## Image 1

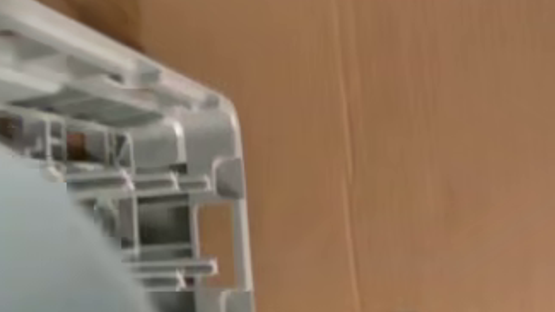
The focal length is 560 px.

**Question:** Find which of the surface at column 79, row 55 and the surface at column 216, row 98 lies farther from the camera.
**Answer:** the surface at column 216, row 98

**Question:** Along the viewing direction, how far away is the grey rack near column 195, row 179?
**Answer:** about 40.2 centimeters

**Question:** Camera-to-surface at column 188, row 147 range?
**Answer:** about 40.5 centimeters

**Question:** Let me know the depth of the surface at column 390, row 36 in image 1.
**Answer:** about 43.7 centimeters

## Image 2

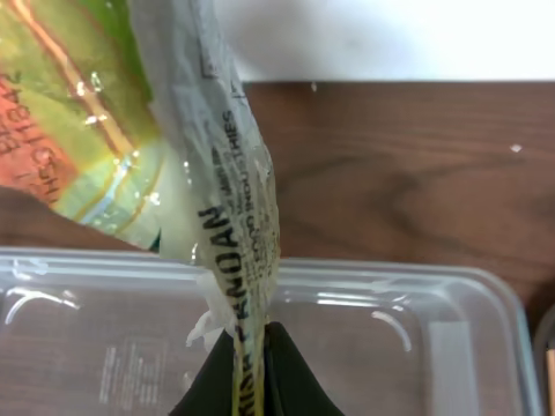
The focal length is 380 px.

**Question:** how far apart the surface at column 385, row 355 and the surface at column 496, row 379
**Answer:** about 6.6 centimeters

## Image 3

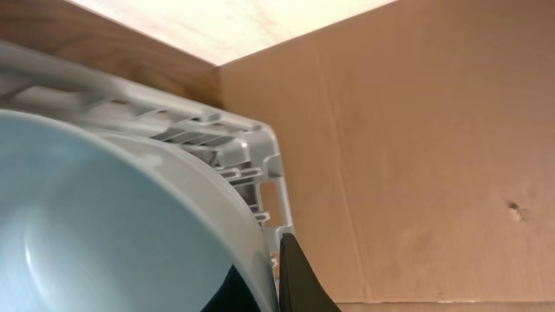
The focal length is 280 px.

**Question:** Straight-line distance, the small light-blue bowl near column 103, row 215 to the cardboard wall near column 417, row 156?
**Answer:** about 36.1 centimeters

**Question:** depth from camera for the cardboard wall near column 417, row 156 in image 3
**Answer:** about 37.0 centimeters

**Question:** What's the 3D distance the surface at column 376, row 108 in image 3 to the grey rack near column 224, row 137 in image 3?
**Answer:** about 20.9 centimeters

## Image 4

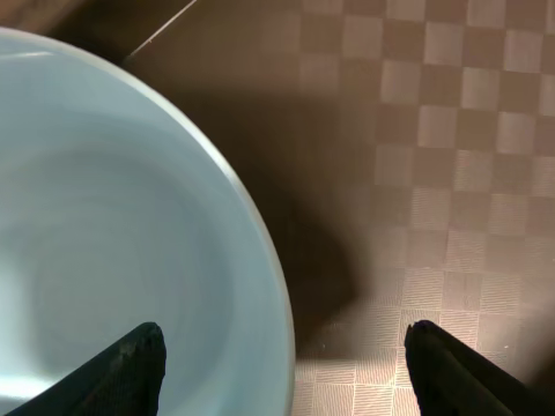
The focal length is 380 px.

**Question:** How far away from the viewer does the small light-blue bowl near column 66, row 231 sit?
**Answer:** about 11.6 centimeters

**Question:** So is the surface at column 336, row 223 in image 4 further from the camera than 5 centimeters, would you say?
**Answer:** yes

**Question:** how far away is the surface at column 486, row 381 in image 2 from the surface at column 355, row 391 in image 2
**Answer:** about 7.9 centimeters

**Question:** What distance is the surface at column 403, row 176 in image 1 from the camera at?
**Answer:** about 43.4 centimeters

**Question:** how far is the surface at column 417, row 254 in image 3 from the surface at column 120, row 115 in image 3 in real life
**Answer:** about 38.5 centimeters

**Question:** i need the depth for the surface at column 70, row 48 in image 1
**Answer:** about 21.5 centimeters

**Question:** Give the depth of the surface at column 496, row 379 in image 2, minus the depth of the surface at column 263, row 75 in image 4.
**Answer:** 12.1 centimeters

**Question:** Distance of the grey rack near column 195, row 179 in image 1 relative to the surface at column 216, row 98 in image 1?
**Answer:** about 6.8 centimeters

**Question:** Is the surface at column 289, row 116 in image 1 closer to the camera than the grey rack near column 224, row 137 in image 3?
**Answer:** no

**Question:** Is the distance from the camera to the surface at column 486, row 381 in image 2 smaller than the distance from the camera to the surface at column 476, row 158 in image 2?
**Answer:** yes

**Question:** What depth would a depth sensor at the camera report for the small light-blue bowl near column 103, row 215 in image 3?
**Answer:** about 12.6 centimeters

